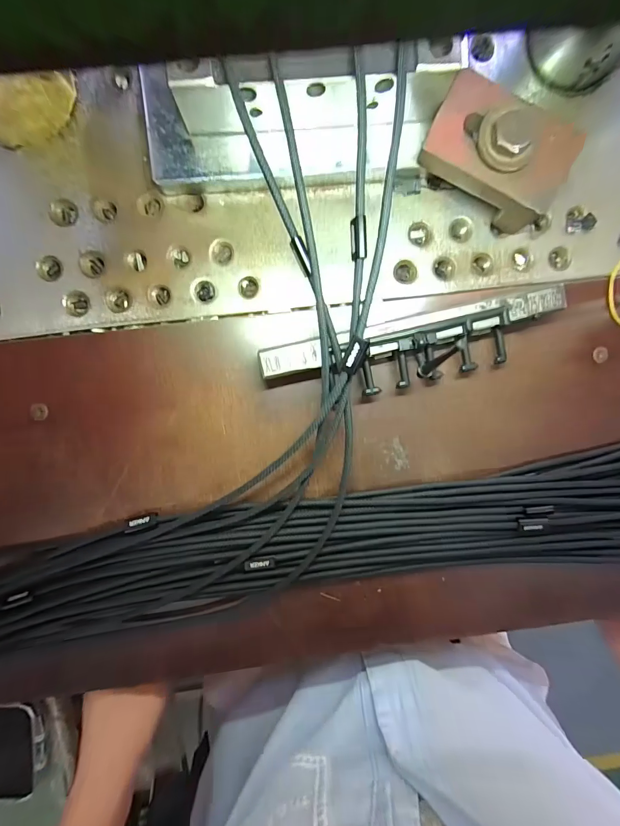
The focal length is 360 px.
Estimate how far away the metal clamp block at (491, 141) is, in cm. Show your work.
Endpoints: (432, 122), (558, 191)
Physical size ≈ 7.9 cm
Size in pixels = √((558 - 432)² + (191 - 122)²) = 144 px
Distance from the camera = focal length × physical size / size in pixels = 360 × 7.9 / 144 = 19.8 cm
